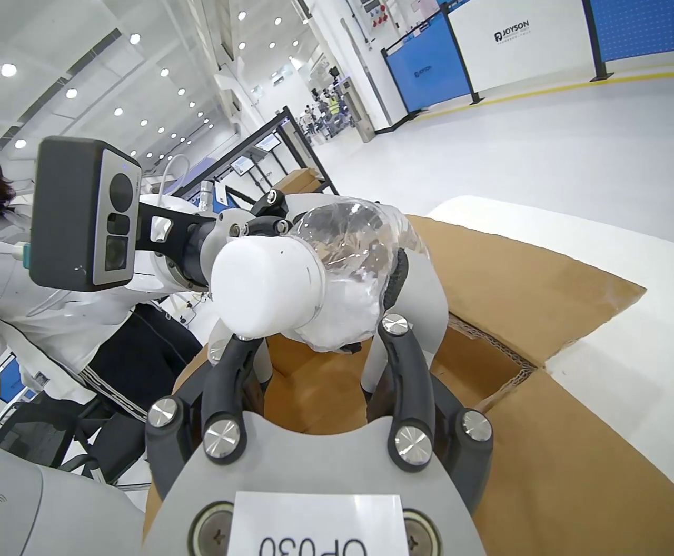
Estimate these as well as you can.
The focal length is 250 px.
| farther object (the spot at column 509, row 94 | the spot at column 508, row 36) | The spot at column 509, row 94. |
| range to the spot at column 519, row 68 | 7 feet. |
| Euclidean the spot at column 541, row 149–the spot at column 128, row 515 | 8 feet. |
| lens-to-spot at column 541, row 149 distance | 5 feet. |
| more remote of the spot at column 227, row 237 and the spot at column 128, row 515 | The spot at column 128, row 515. |
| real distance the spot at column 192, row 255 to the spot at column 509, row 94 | 12 feet. |
